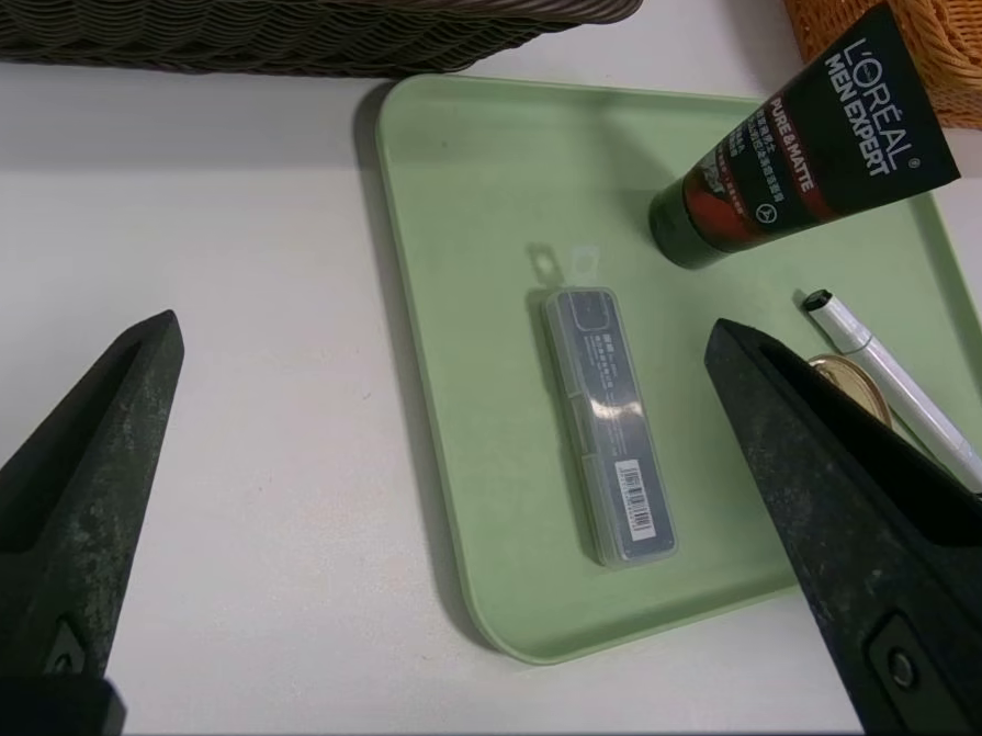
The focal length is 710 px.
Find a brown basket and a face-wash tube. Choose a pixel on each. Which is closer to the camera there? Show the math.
Brown basket: pixel (195, 17), depth ≈ 25.5 cm
Face-wash tube: pixel (839, 150), depth ≈ 28.9 cm
Comparison: 25.5 < 28.9
Closer: brown basket
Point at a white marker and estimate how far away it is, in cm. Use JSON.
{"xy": [858, 346], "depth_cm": 38.7}
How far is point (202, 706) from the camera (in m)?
0.243
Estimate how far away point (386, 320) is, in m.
0.308
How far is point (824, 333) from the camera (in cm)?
40.0
